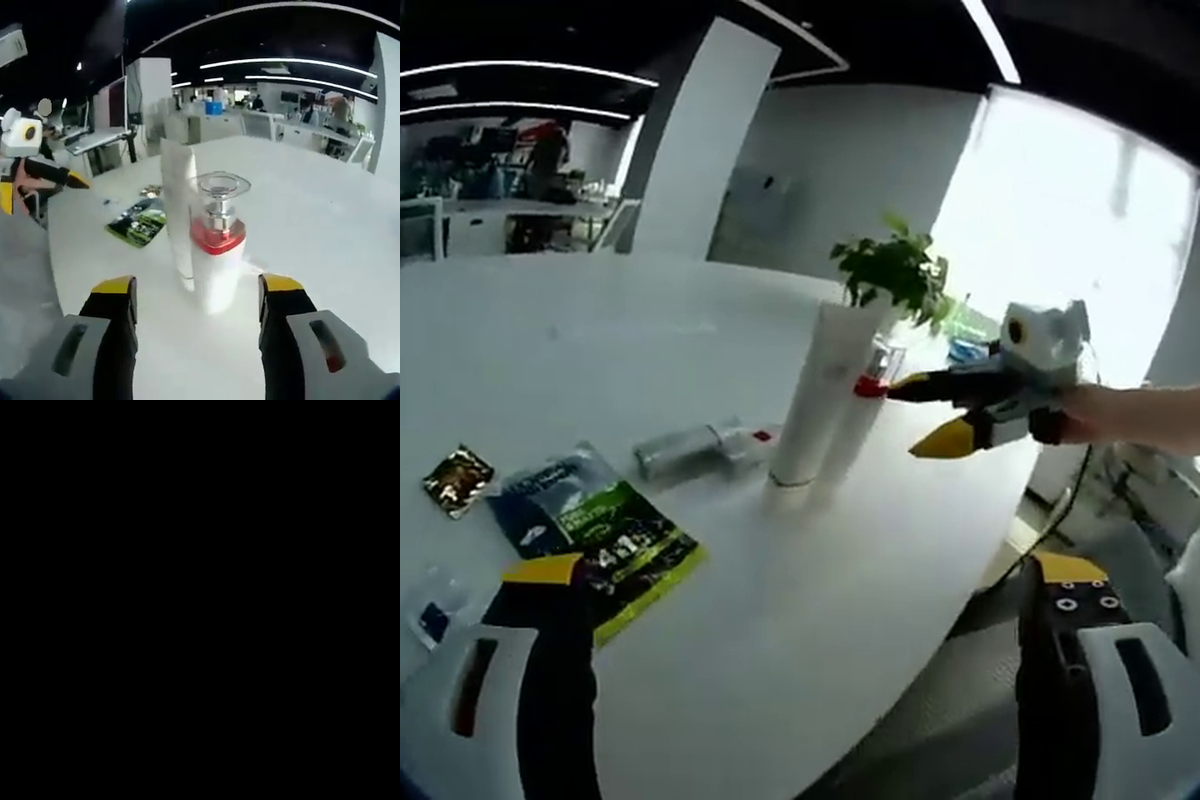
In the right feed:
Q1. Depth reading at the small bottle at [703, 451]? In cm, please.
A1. 31.6 centimeters

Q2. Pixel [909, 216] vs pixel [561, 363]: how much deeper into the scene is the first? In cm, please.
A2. 195.2 centimeters

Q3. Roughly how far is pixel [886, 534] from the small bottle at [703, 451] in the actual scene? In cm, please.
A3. 19.4 centimeters

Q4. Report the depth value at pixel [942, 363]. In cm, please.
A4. 100.9 centimeters

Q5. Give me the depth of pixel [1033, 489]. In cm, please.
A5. 202.2 centimeters

